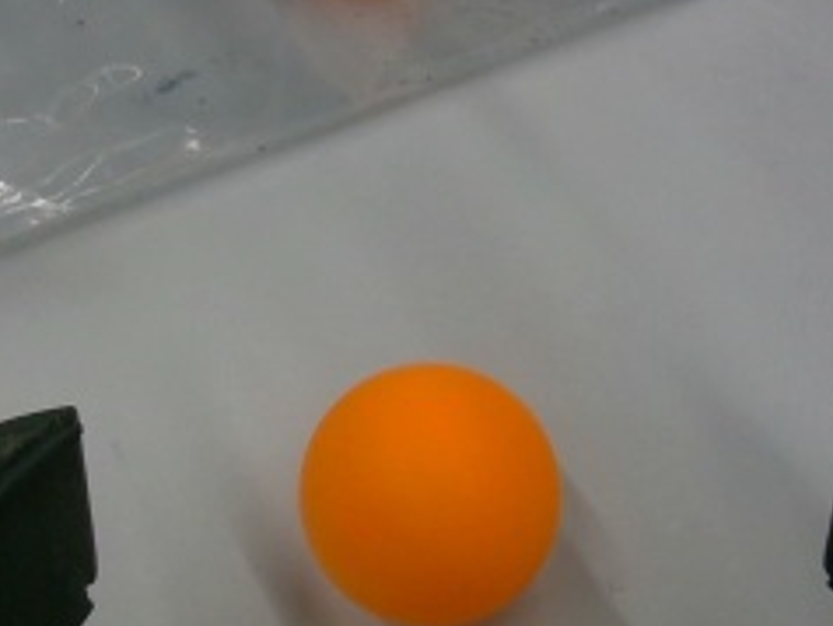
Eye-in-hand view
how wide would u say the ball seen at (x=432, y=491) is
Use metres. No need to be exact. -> 0.04 metres
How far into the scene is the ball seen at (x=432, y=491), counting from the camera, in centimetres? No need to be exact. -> 10 centimetres
